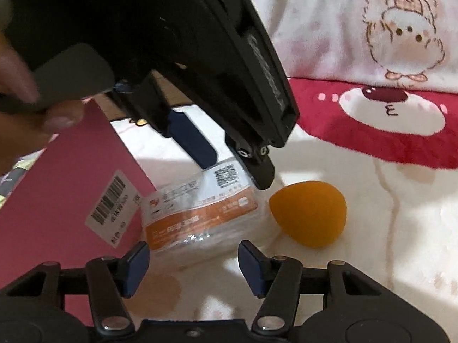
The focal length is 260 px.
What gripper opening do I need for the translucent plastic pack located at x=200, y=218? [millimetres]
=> 59 millimetres
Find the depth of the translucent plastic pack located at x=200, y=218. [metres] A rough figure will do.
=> 0.17 metres
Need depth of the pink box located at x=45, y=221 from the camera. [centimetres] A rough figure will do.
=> 14 centimetres
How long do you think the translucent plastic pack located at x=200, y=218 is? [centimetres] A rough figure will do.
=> 9 centimetres
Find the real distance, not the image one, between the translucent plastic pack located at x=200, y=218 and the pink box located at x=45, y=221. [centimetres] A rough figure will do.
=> 10 centimetres
